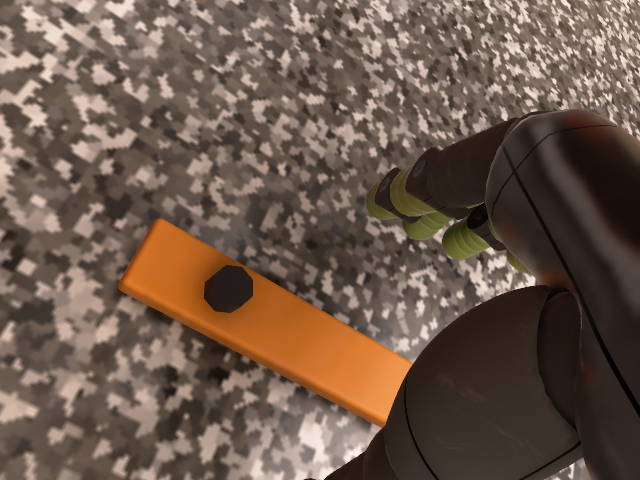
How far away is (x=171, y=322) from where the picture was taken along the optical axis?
0.643 ft

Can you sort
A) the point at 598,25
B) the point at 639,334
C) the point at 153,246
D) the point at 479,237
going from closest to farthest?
the point at 639,334 → the point at 153,246 → the point at 479,237 → the point at 598,25

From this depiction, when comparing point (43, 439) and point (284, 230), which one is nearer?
point (43, 439)

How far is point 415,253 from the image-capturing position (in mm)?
258

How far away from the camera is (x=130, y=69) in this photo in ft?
0.718

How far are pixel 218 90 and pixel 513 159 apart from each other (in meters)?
0.141

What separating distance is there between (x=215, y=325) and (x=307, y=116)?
0.102 meters

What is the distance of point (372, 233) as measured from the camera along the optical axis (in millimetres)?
250

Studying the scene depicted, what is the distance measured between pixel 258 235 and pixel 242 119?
1.88 inches

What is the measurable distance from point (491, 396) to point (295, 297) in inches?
4.77

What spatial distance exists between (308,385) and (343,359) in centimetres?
1.6

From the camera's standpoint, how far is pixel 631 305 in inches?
3.21

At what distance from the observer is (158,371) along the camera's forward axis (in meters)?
0.189

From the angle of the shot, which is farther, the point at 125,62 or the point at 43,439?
the point at 125,62

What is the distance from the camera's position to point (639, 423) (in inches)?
2.88

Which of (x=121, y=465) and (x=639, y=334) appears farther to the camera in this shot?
(x=121, y=465)

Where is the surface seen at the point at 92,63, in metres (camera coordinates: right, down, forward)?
(-0.079, -0.062, 0.212)

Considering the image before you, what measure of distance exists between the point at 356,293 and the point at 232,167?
0.221 ft

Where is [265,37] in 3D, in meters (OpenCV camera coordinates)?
(-0.023, -0.085, 0.256)

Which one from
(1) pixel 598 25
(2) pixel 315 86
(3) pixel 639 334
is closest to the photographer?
(3) pixel 639 334

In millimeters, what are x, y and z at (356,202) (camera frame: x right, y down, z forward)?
(15, -15, 251)

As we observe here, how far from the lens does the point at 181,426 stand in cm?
18.7

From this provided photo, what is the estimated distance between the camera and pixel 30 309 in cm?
17.7
